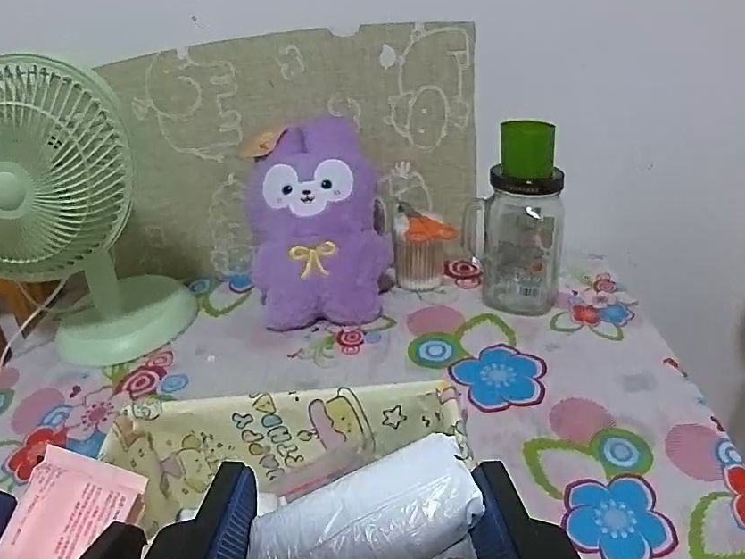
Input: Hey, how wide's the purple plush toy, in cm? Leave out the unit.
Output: 12.1
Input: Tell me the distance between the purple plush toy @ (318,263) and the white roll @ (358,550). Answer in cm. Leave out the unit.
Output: 42.9
